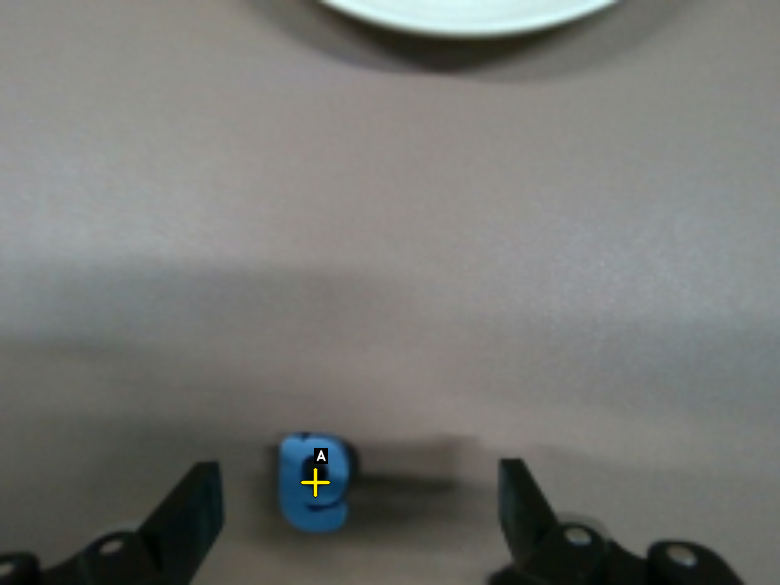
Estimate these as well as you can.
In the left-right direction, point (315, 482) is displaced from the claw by 0.017 metres left.
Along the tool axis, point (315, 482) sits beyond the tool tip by 0.005 metres.
